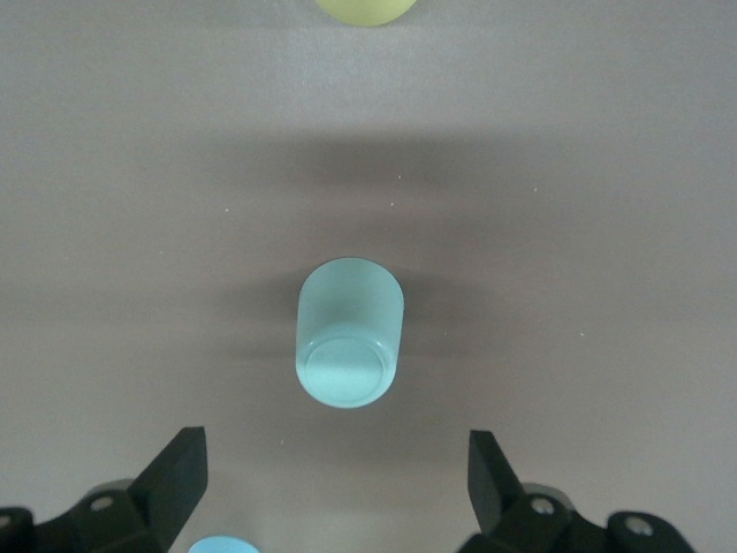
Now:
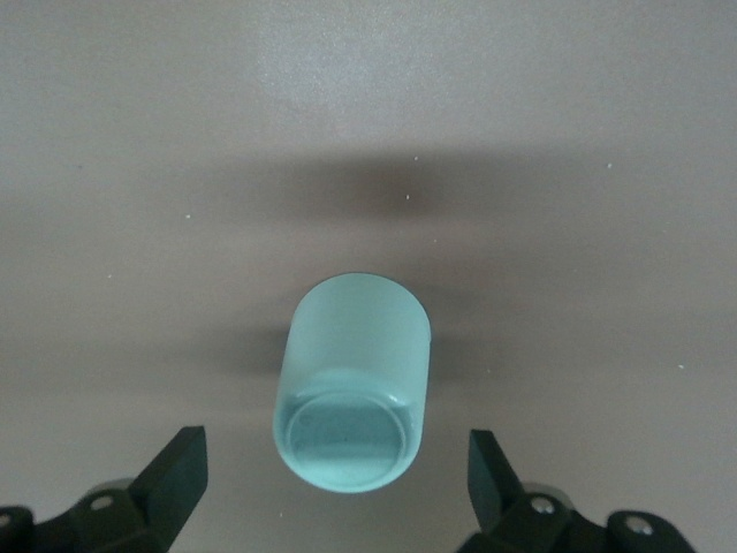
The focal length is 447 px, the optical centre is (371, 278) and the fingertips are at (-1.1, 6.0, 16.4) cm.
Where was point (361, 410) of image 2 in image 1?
[356, 350]
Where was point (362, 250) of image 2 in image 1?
[356, 240]
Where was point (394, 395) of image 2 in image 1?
[379, 341]
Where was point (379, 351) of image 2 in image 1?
[368, 314]
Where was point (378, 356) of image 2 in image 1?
[368, 317]
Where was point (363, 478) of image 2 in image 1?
[355, 396]
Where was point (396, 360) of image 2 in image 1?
[380, 320]
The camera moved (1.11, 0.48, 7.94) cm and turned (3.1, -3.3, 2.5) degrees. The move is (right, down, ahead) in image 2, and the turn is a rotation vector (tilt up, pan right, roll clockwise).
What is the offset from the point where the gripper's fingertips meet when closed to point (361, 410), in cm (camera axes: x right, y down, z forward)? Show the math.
Match in image 1: (356, 350)
Lens distortion: small
Without the rotation = (356, 350) rotated by (-3.1, 3.3, -2.5) degrees = (385, 375)
Disparity in y = 375 - 410 = -35 px
Pixels from centre = 375 - 278 = 97 px
Depth = (focal length × move down - pixels from centre × move ahead) / disparity = (447 × 0.48 - 97 × 7.94) / (-35) = (214.56 - 770.18) / (-35) = -555.62 / (-35) = 15.9 cm
Right of the camera = (x - centre x) × depth / focal length = (361 - 371) × 15.9 / 447 = -0.4 cm
Down from the camera = (y - centre y) × depth / focal length = (410 - 278) × 15.9 / 447 = 4.7 cm
Offset = (right, down, depth) - fingertips = (-0.4, 4.7, 15.9) - (-1.1, 6.0, 16.4) = (0.7, -1.3, -0.5) cm
Between the fingers? maybe
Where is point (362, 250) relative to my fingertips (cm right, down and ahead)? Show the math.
Match in image 1: (356, 240)
Lens distortion: small
Without the rotation = (356, 240) rotated by (-3.1, 3.3, -2.5) degrees = (381, 264)
Disparity in x = 381 - 362 = 19 px
Pixels from centre = 381 - 371 = 10 px
Depth = (focal length × move right - pixels from centre × move ahead) / disparity = (447 × 1.11 - 10 × 7.94) / 19 = (496.17 - 79.4) / 19 = 416.77 / 19 = 21.9 cm
Right of the camera = (x - centre x) × depth / focal length = (362 - 371) × 21.9 / 447 = -0.4 cm
Down from the camera = (y - centre y) × depth / focal length = (250 - 278) × 21.9 / 447 = -1.4 cm
Offset = (right, down, depth) - fingertips = (-0.4, -1.4, 21.9) - (-1.1, 6.0, 16.4) = (0.7, -7.4, 5.5) cm
Between the fingers? no
